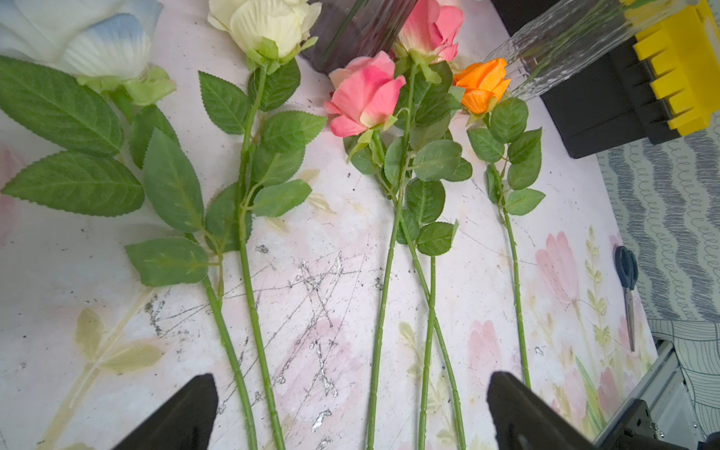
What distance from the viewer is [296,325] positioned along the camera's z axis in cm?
22.6

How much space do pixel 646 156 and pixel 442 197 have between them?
1.859ft

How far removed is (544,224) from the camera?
442 mm

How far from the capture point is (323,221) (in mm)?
255

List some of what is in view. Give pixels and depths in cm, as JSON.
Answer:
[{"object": "orange rose", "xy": [481, 85], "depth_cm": 35.5}]

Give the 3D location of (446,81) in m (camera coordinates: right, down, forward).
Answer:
(0.090, -0.141, 0.309)

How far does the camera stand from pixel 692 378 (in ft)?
1.921

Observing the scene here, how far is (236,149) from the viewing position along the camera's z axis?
0.228m

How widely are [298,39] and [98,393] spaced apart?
249mm

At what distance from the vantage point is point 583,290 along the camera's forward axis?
18.23 inches

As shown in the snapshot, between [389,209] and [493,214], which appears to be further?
[493,214]

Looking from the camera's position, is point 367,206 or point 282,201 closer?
point 282,201

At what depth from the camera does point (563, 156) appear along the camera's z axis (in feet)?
1.694

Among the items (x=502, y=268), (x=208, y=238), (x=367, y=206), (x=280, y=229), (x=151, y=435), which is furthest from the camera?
(x=502, y=268)

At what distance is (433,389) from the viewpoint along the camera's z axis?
0.281 metres

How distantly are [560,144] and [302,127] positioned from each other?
49.6 centimetres

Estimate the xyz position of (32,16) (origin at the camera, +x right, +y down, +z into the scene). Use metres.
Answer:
(-0.155, -0.092, 0.134)

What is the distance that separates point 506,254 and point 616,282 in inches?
12.09
